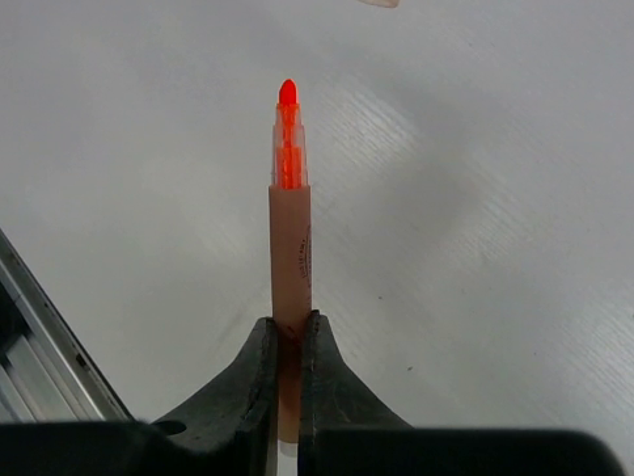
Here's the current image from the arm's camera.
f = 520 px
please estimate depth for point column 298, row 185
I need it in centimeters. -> 12.8 cm.
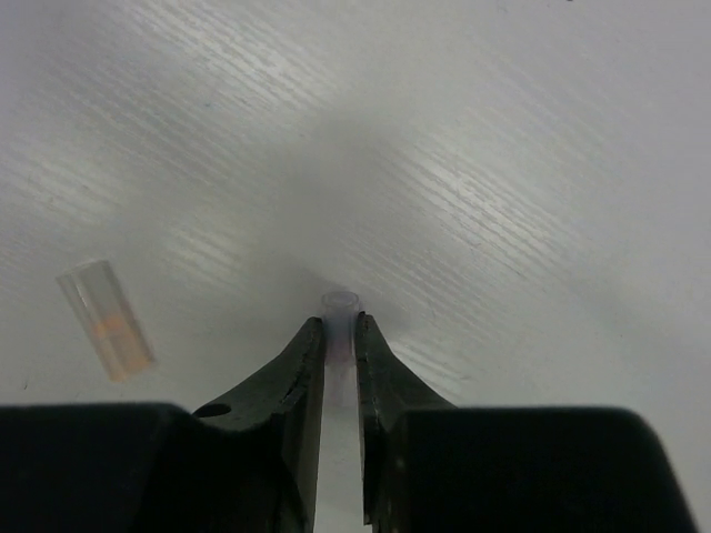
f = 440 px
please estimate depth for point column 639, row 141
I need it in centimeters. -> 14.5 cm.
